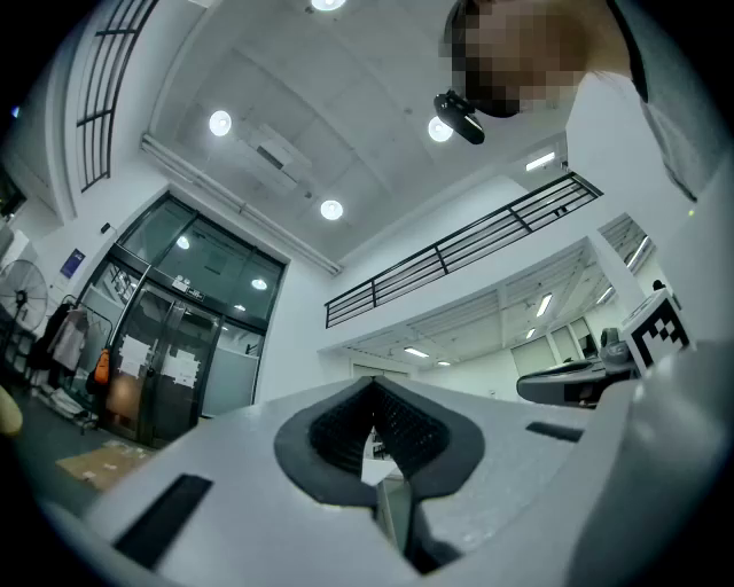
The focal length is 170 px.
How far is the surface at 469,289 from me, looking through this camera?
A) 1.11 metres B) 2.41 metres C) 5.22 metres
B
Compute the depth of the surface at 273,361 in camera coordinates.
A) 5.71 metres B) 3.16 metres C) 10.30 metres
B
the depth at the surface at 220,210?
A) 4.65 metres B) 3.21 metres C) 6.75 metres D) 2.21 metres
B
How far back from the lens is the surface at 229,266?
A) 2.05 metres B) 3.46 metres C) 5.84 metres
B
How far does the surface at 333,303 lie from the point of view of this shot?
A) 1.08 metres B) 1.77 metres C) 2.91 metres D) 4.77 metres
D
